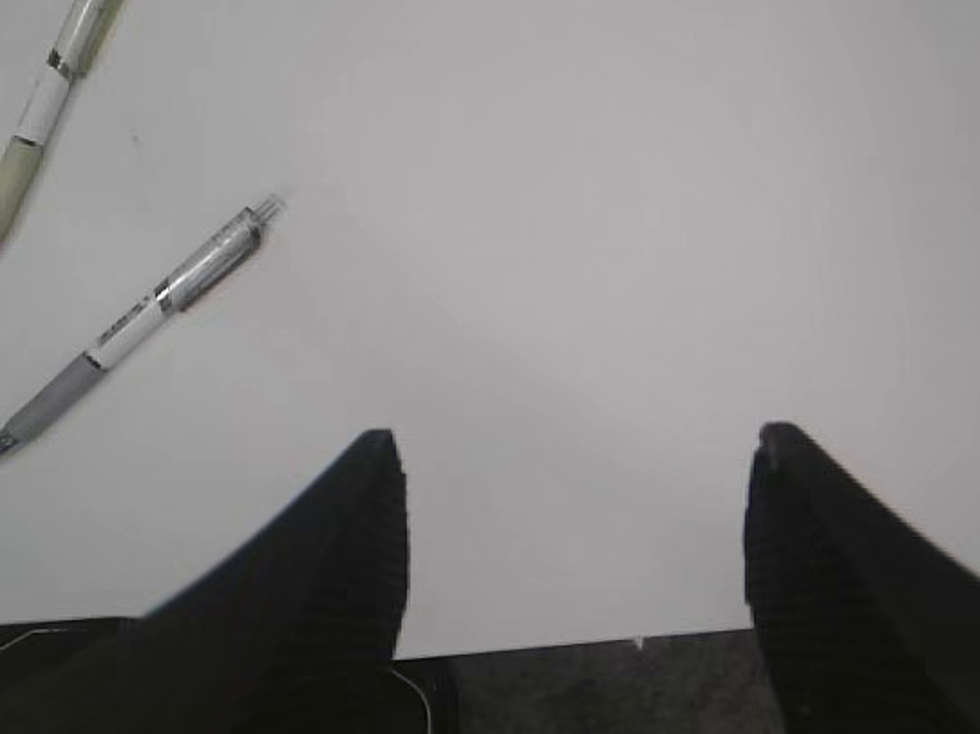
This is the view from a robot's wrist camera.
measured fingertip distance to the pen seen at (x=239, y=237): 28.9 cm.
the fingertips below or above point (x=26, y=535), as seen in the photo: Above.
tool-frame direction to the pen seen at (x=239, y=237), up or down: Down.
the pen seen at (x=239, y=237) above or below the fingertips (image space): Above.
